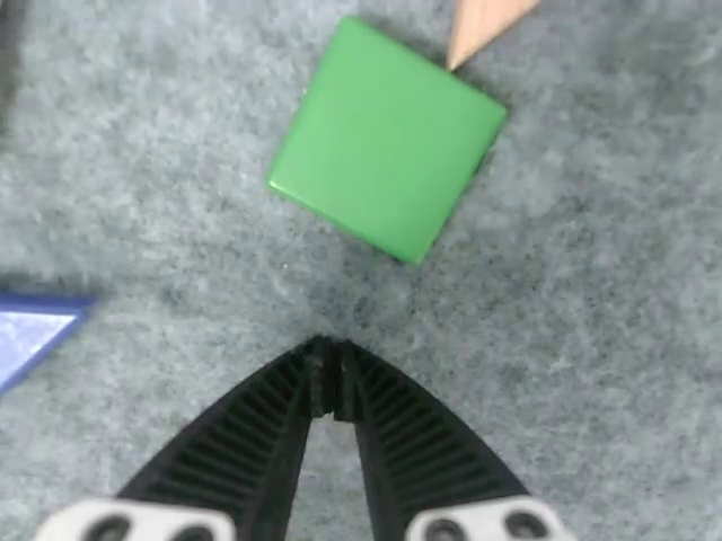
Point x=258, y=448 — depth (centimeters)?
9.1 cm
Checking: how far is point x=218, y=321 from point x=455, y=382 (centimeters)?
5.6 cm
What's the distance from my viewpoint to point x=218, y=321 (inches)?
4.5 in
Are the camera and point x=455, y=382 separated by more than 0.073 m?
Yes
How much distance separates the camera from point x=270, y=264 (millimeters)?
111 mm
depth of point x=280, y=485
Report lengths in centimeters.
8.9 cm
